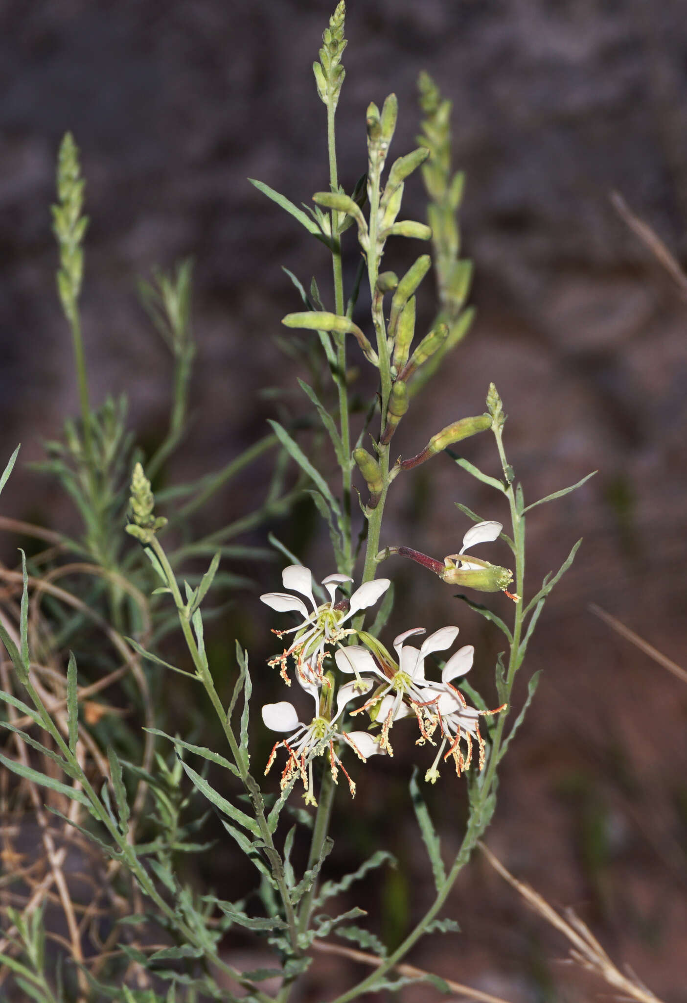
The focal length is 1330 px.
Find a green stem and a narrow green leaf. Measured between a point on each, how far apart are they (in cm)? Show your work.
Green stem: pixel (231, 741), depth ≈ 18.2 cm
Narrow green leaf: pixel (427, 832), depth ≈ 21.3 cm
Gap across the image ≈ 3.5 cm
Depth gap = 21.3 - 18.2 = 3.1 cm
Total distance = sqrt(gap across the image^2 + depth gap^2) = sqrt(3.5^2 + 3.1^2) = 4.7 cm
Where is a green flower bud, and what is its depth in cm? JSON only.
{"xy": [142, 509], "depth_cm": 17.6}
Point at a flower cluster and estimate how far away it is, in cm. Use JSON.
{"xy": [369, 677], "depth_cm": 20.5}
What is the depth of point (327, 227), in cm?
20.6
